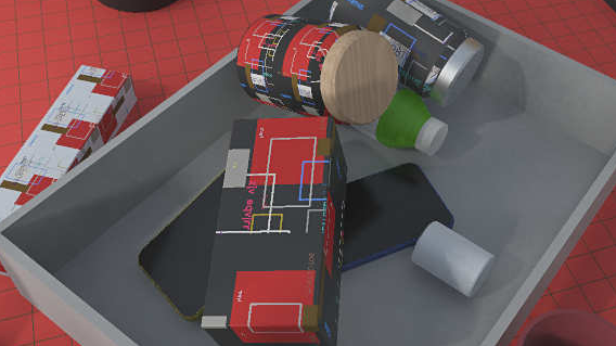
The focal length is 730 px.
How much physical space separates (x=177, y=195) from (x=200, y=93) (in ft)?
0.28

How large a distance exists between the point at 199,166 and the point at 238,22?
193 millimetres

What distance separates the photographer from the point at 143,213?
0.58 m

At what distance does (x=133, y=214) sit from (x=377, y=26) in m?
0.24

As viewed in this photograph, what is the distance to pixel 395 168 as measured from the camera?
59.6 cm

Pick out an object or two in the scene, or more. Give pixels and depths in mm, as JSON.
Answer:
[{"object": "jar", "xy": [318, 68], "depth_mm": 512}, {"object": "cylinder", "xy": [452, 258], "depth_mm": 510}]

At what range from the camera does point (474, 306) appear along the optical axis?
0.52 metres

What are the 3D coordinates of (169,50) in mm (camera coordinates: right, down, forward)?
(-132, -117, 709)

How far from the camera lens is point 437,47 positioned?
1.842 feet

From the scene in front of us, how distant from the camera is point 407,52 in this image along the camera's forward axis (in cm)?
57.0

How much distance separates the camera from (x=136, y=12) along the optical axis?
2.437 feet

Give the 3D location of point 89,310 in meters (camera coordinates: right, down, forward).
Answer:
(-0.130, 0.082, 0.446)

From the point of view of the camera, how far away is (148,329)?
517 mm

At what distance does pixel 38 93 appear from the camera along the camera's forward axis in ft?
2.21
